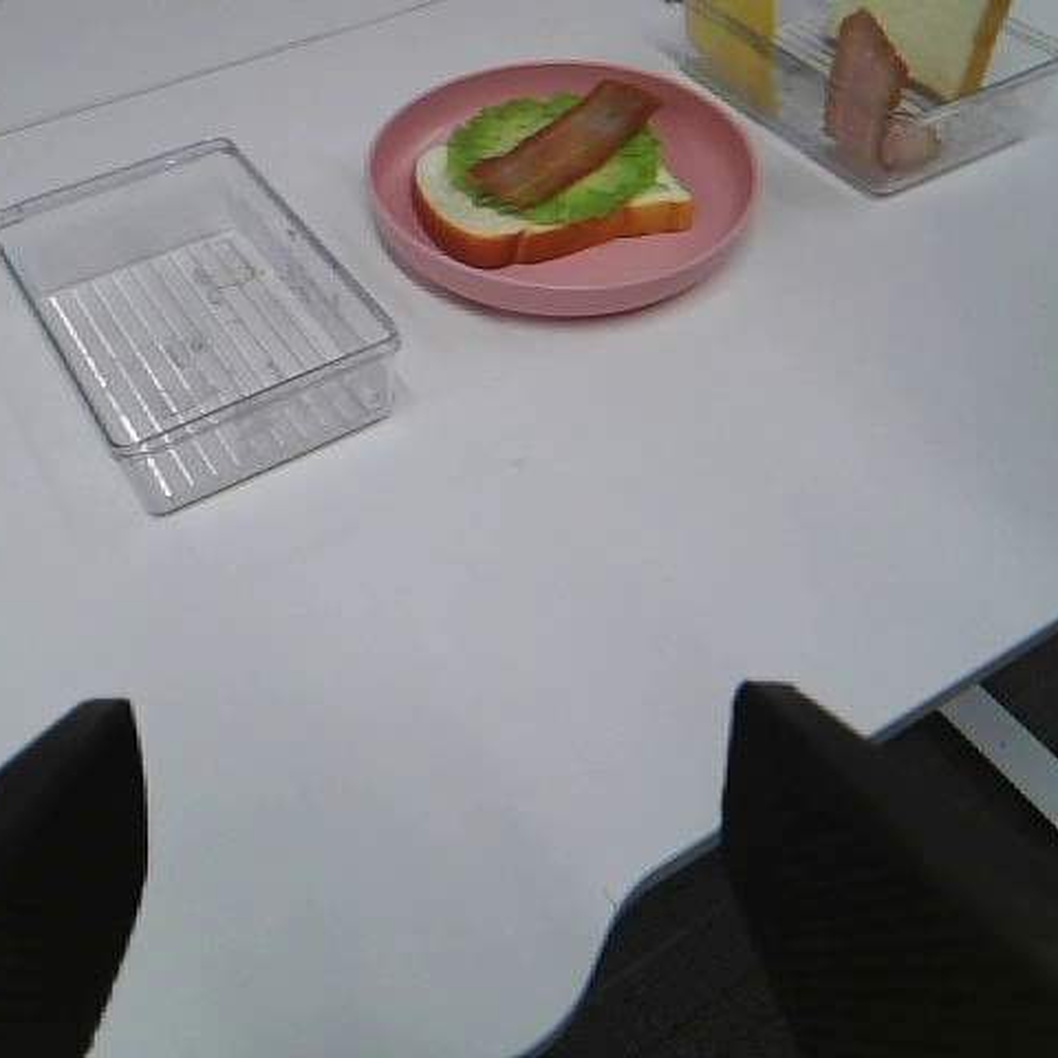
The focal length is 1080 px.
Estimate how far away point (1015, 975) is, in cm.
6.7
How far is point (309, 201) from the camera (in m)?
0.621
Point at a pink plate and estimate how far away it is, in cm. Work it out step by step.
Position in the image: (629, 274)
Endpoints: (371, 189), (757, 189)
Size in the image = 757 - 371 = 386 px
Physical size ≈ 20.4 cm
Distance from the camera = focal length × physical size / size in the image = 1080 × 20.4 / 386 = 57.1 cm
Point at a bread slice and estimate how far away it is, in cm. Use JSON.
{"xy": [481, 236], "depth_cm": 55.7}
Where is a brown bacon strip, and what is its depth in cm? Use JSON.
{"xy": [594, 131], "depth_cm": 59.5}
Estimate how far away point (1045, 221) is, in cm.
59.0
